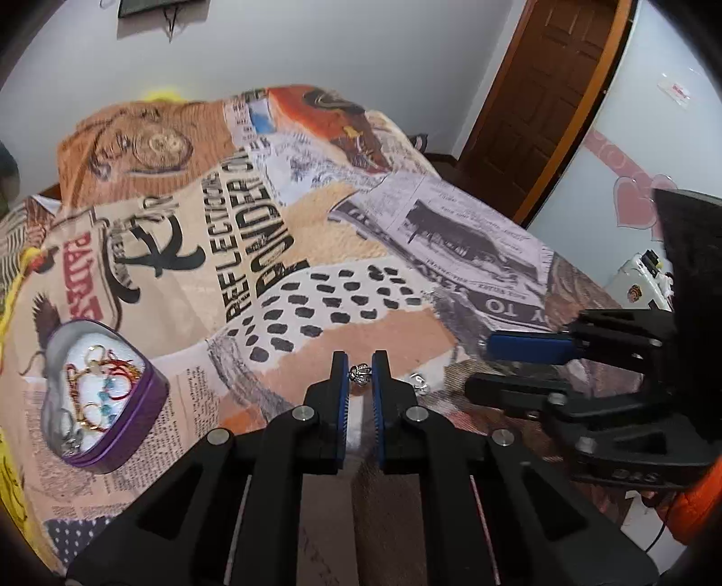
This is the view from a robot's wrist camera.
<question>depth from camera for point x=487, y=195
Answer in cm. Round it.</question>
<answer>186 centimeters.</answer>
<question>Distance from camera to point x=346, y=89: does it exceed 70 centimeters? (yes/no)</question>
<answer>Yes.</answer>
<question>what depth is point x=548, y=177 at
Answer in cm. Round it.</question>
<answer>91 centimeters.</answer>
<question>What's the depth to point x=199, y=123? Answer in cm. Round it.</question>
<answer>46 centimeters.</answer>
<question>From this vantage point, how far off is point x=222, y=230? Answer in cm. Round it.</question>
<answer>22 centimeters.</answer>
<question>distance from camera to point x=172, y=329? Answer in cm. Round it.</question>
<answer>17 centimeters.</answer>
